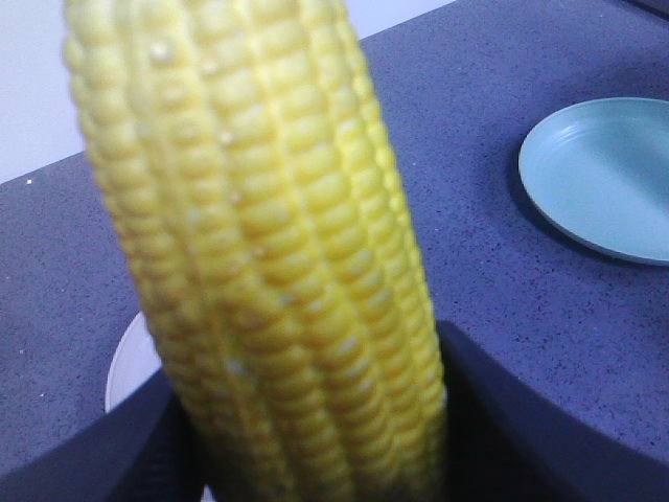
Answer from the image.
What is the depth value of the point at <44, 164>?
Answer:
Around 61.5cm.
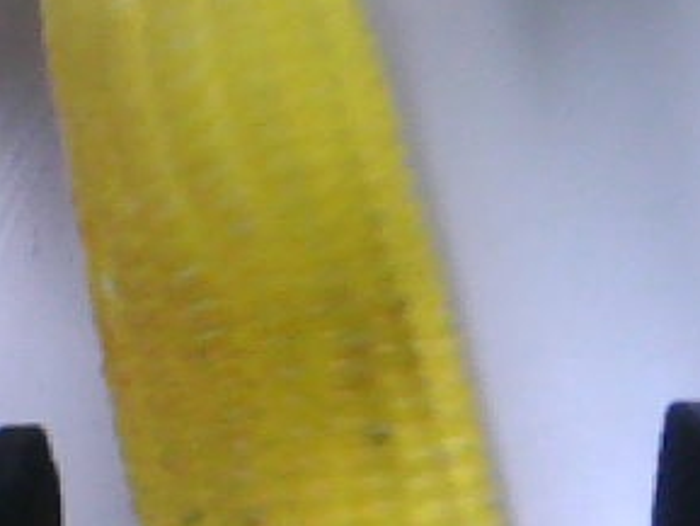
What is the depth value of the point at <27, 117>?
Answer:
Around 19.2cm.
